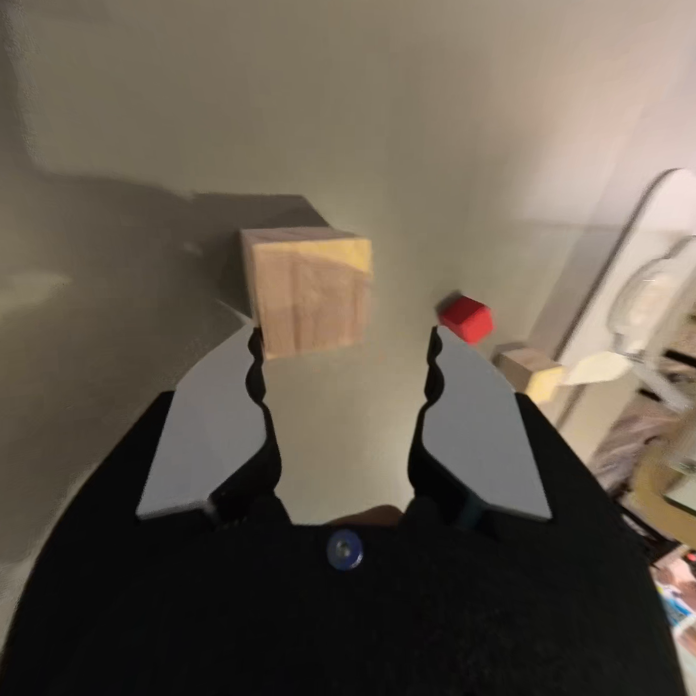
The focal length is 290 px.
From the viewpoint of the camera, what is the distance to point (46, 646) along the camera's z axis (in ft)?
0.138

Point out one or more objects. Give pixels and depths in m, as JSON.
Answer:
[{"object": "mid-size wooden cube", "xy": [527, 373], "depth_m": 0.258}, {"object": "large wooden cube", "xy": [309, 293], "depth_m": 0.126}, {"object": "white stand", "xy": [640, 263], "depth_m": 0.298}, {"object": "small red cube", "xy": [469, 318], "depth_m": 0.211}]

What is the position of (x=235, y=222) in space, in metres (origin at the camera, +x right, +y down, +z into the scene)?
(-0.057, -0.064, 0.148)

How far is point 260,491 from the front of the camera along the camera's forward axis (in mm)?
71

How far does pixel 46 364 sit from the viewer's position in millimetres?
145

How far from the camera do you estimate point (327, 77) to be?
136 millimetres

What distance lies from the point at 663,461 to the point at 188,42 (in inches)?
16.06

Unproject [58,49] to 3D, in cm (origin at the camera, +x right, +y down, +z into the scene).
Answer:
(-10.2, -10.5, 10.3)

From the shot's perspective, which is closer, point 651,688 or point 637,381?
point 651,688

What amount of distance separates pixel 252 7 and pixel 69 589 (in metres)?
0.188

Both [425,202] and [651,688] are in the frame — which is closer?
[651,688]

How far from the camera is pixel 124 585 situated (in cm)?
4.8

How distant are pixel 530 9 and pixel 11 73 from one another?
0.236m

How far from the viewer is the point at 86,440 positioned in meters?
0.169

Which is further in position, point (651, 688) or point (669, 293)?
point (669, 293)

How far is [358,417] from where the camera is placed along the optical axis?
249 mm

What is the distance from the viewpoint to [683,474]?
0.238m

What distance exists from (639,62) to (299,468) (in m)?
0.380
